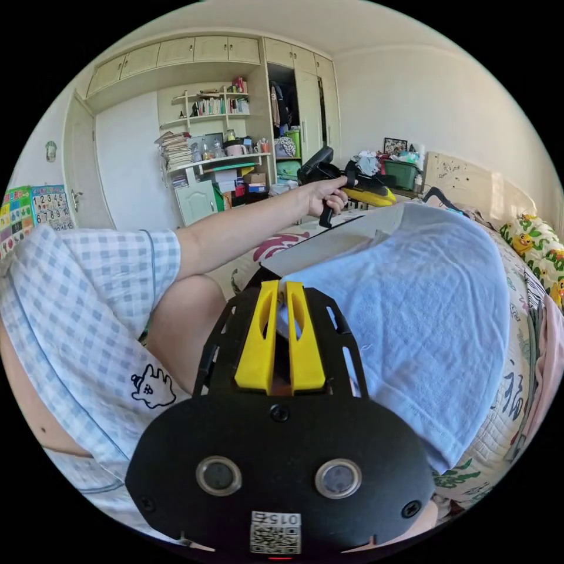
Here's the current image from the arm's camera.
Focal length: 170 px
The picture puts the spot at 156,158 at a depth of 1.3 m.
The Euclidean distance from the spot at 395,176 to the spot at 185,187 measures 2.5 m.
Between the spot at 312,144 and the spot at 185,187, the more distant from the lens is the spot at 312,144.
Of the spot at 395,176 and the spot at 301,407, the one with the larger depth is the spot at 395,176.
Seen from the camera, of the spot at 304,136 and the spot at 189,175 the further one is the spot at 304,136.
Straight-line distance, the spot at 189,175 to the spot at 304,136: 1.7 m.
